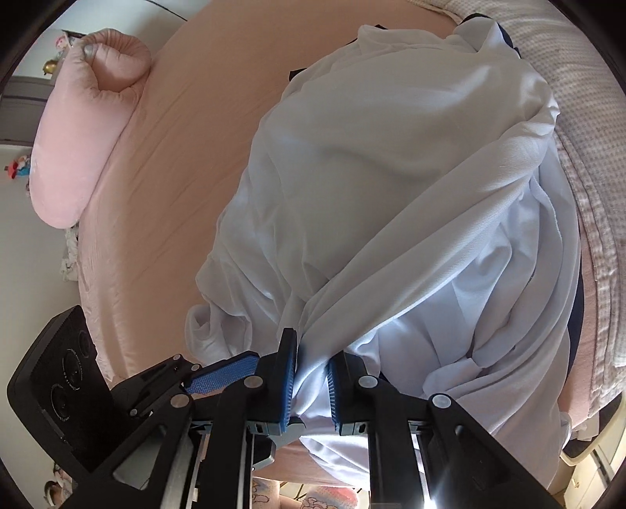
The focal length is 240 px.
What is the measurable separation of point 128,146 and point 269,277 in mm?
579

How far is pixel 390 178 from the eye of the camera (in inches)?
4.84

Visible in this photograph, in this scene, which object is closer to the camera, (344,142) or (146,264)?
(344,142)

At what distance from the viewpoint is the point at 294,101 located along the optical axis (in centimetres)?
13.2

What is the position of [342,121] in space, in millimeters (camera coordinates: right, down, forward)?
(18, -89, 125)

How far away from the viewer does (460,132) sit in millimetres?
101

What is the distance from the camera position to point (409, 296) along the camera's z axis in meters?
0.092

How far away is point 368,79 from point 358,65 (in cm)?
1.5

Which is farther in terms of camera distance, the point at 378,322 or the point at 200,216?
the point at 200,216

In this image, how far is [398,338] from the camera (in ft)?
0.433

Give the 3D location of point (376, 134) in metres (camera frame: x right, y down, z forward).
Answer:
(0.037, -0.078, 0.120)

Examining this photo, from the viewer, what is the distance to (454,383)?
11.6 centimetres

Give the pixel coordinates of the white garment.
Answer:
(391,176)

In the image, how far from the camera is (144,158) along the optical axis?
0.331 m

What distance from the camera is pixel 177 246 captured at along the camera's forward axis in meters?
0.253

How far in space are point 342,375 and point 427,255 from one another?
2.28 inches

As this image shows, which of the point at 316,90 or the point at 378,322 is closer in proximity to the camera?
the point at 378,322

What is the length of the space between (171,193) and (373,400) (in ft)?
1.054
